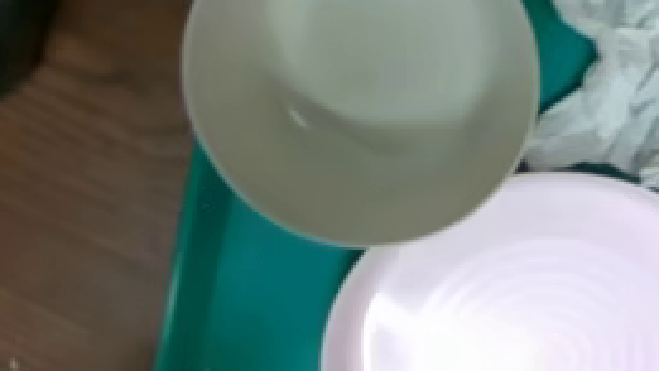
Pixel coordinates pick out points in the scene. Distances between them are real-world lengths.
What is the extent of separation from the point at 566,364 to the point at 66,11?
251 mm

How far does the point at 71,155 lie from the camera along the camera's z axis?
360mm

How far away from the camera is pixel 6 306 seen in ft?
1.290

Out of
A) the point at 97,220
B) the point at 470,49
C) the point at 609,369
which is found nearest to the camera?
the point at 470,49

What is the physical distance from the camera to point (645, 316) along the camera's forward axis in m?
0.331

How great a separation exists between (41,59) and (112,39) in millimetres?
31

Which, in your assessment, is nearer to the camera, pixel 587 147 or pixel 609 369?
pixel 587 147

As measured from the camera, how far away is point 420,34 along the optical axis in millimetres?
300

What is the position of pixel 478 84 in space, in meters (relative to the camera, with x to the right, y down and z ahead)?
(0.056, -0.038, 0.300)

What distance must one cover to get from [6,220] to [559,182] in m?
0.236

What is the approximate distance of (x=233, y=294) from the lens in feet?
1.202

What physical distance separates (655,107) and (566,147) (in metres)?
0.036

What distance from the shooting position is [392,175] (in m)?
0.315

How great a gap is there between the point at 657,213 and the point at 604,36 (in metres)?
0.073

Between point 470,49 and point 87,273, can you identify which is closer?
point 470,49

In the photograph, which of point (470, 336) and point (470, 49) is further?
point (470, 336)

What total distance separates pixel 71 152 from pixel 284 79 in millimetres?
103

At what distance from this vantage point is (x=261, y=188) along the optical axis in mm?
298

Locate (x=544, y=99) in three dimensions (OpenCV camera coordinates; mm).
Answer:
(83, -33, 307)

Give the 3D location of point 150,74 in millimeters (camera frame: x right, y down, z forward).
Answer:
(-70, -45, 341)

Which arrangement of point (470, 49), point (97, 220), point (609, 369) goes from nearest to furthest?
point (470, 49), point (609, 369), point (97, 220)

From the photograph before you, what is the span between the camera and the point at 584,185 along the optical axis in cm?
30.0

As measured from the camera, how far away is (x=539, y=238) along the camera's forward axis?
0.326m
